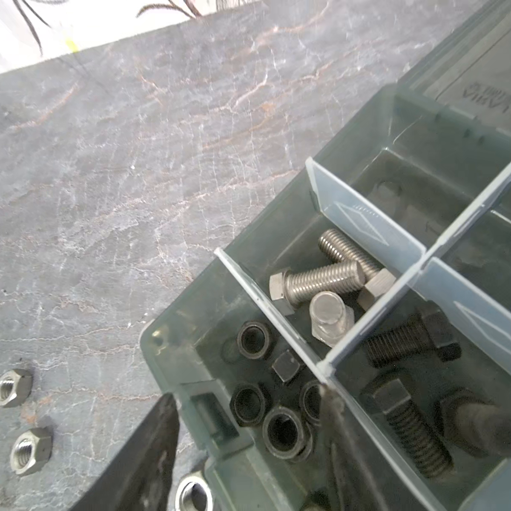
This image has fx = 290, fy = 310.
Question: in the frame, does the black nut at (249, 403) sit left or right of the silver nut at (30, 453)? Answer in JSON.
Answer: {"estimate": "right"}

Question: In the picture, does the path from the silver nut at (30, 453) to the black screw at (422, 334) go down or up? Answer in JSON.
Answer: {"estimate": "up"}

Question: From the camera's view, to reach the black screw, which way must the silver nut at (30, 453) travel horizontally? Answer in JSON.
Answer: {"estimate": "right"}

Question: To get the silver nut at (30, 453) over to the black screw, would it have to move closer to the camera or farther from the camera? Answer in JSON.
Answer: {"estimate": "closer"}

